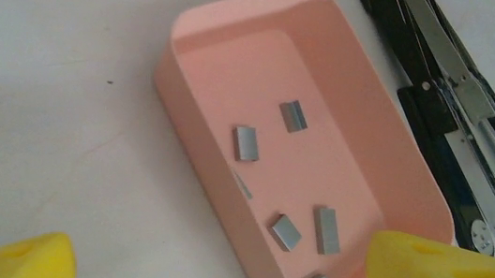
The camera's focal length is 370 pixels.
* **side shift to align with the shallow pink tray at (195,123) (cm):** 1.1 to the left
* **the shallow pink tray at (195,123) forward separation from fingertips along the gripper's axis (cm):** 8.4
